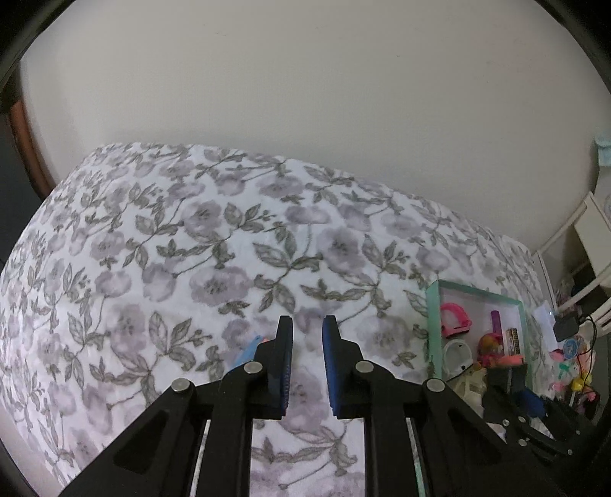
In this picture, how far from the camera is the point at (346, 363)?
Answer:
Roughly 3.3 in.
Given 5.7 in, is the point at (214, 208) nearer the camera than that? (Y/N)
Answer:
N.
Distance of the point at (128, 239) from the lens?
Answer:
Close to 11.2 in.
Compute the depth of the point at (354, 361) in camera coordinates.
Answer:
Maybe 3.3 in.
Please tell me whether the point at (113, 362) or the point at (107, 247) is farther from the camera.
Answer:
The point at (107, 247) is deeper.
Along the viewing direction, how far away is the point at (297, 313)?
Answer:
Somewhere near 10.6 in.
